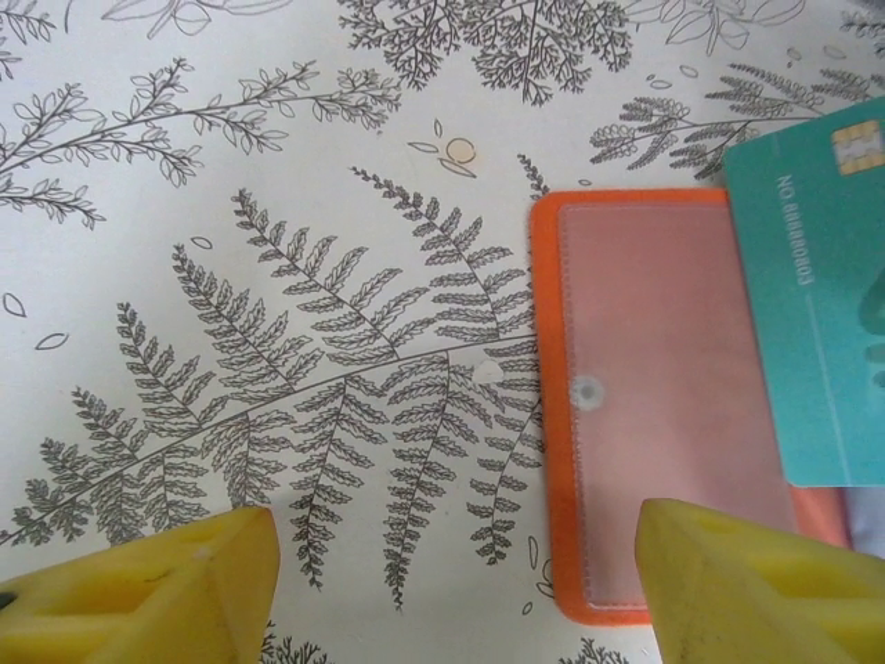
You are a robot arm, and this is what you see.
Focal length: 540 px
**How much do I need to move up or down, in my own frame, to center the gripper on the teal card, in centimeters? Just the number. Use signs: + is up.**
+2.2

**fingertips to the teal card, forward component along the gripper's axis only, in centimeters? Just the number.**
4.4

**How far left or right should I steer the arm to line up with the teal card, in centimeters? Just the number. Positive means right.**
+8.3

